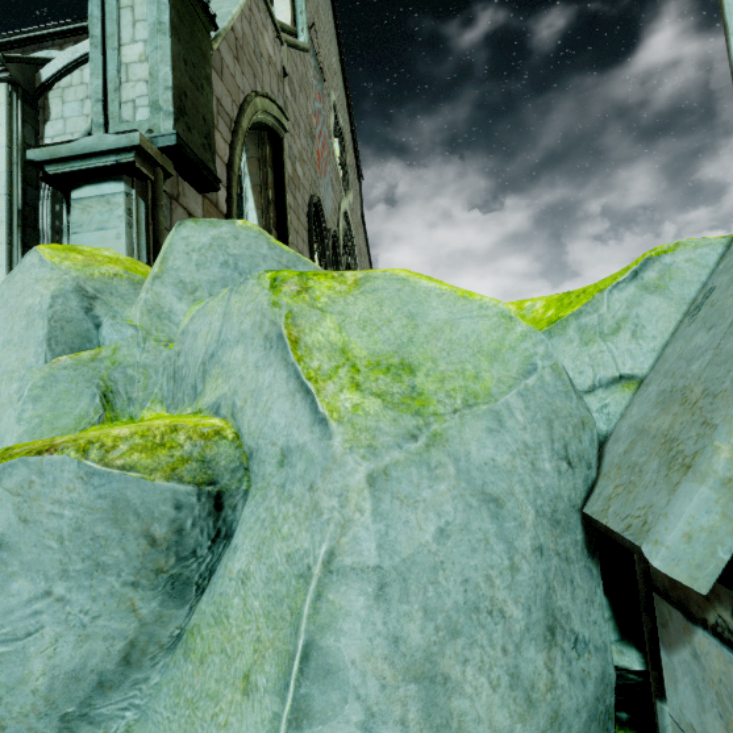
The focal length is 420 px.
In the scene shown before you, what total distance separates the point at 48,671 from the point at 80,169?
172 inches

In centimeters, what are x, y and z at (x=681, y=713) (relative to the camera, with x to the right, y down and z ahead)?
(130, 143, 166)

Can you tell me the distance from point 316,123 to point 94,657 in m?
15.1

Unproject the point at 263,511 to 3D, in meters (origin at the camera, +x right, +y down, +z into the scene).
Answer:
(-0.41, 0.58, 1.67)

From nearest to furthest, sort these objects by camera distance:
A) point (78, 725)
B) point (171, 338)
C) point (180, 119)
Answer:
1. point (78, 725)
2. point (171, 338)
3. point (180, 119)

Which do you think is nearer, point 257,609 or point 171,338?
point 257,609

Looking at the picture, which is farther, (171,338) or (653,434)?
(171,338)

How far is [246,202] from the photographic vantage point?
9097 mm

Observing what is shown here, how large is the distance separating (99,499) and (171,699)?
809mm

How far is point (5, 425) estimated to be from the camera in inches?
120

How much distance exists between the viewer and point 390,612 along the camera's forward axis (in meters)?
1.37

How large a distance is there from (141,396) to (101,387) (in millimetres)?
271

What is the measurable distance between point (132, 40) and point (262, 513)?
5.56 metres

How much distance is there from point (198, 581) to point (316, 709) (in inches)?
27.8

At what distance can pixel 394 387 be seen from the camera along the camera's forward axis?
1735 millimetres

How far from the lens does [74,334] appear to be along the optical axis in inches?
130

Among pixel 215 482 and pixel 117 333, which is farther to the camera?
pixel 117 333

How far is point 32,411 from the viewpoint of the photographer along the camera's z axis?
115 inches

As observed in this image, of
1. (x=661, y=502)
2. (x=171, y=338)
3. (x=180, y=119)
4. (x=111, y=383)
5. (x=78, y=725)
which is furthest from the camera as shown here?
(x=180, y=119)

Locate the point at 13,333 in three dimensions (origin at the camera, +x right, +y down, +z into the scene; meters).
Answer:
(-2.77, -0.25, 3.40)

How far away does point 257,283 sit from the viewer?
2282 millimetres

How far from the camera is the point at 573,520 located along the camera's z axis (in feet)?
5.71

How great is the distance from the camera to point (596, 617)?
1.76 m
